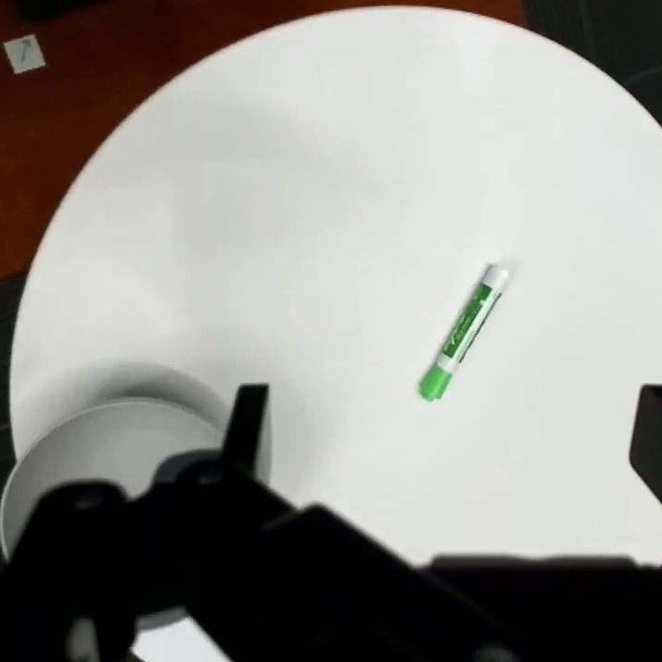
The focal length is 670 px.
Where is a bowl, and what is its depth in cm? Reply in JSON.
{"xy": [117, 445], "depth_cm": 51.3}
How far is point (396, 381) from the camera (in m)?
0.54
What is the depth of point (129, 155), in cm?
47.3
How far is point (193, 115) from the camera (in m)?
0.47
